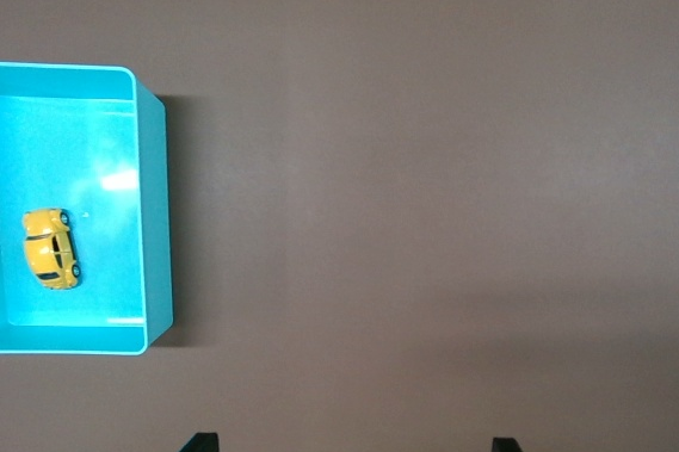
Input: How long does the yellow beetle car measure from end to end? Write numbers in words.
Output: ten centimetres
